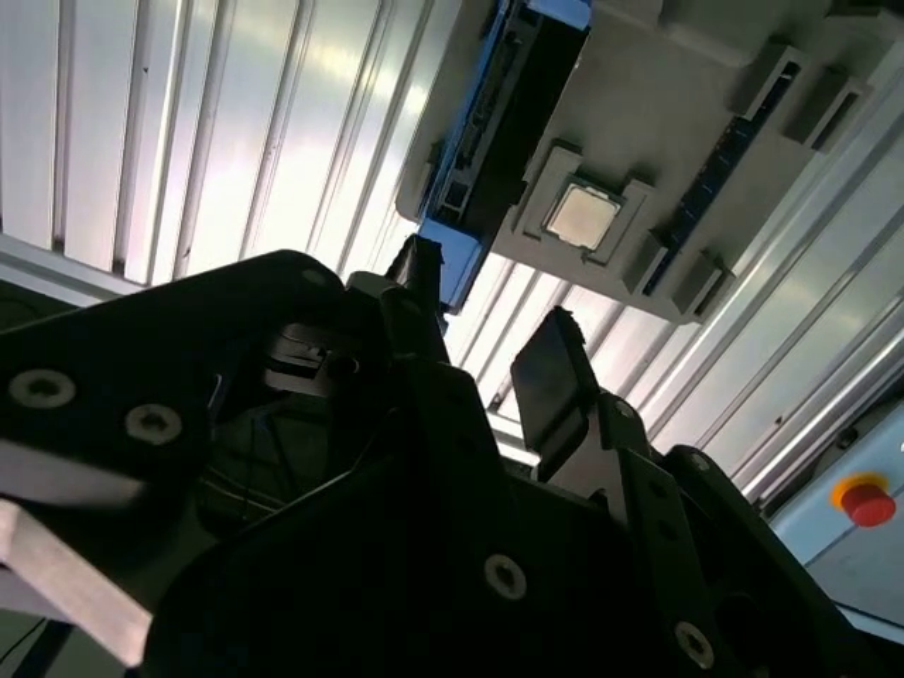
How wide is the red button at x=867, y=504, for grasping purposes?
A grasp on the red button at x=867, y=504 requires a jaw opening of about 2.7 cm.
